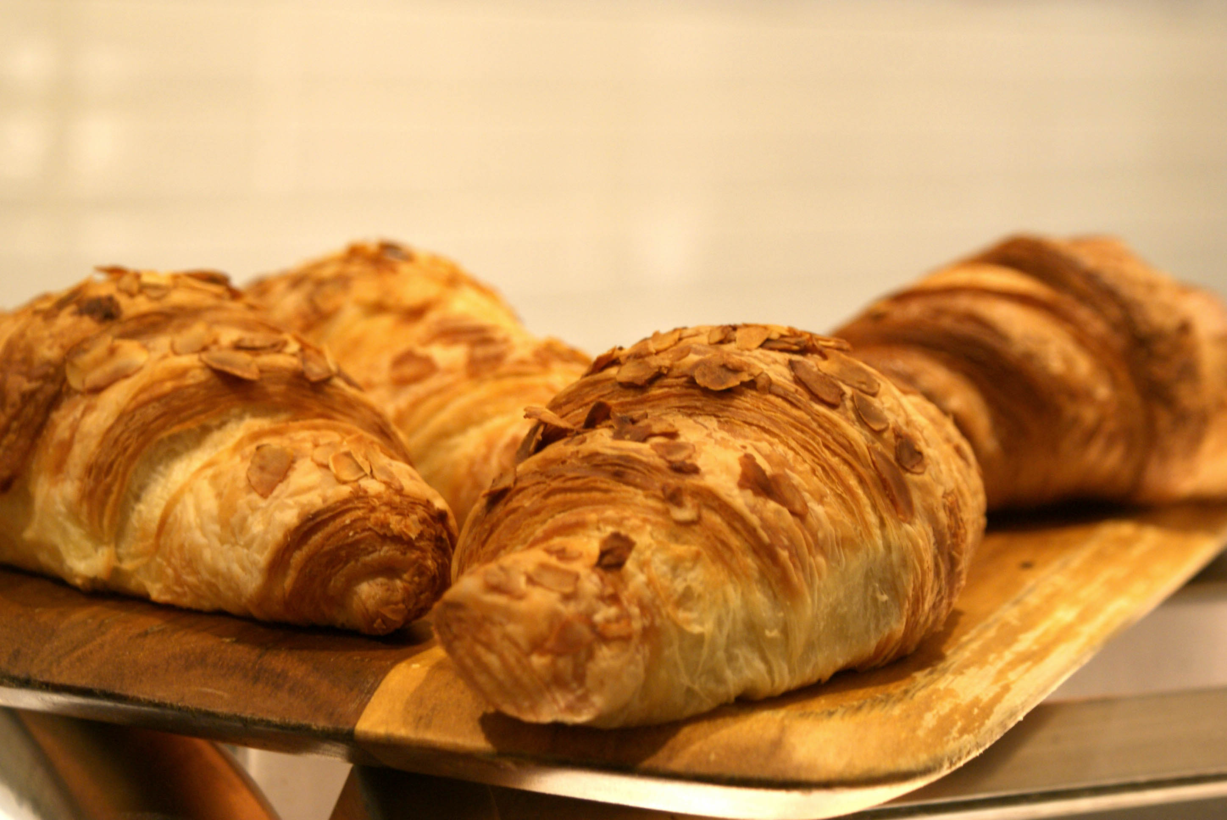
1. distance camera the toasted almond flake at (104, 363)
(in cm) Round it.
41 centimetres
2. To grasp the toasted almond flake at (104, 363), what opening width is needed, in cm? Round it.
1 centimetre
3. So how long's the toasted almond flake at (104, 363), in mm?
20 millimetres
